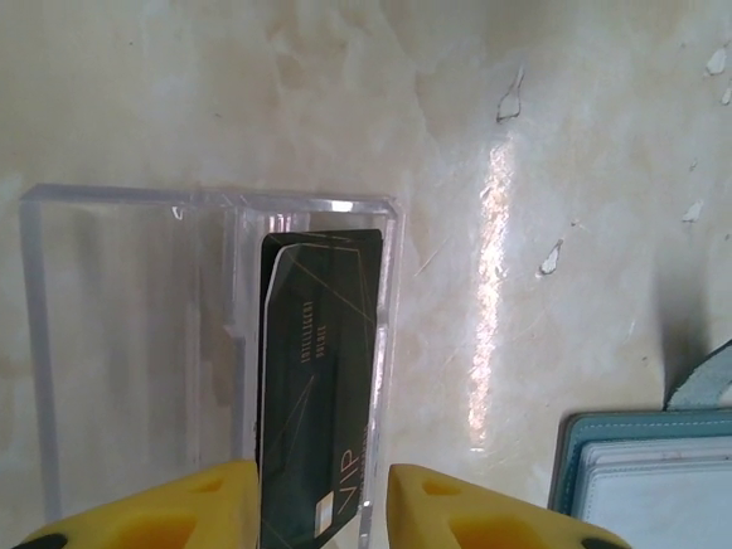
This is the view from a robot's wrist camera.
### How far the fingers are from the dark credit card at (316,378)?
That's about 3.2 centimeters.

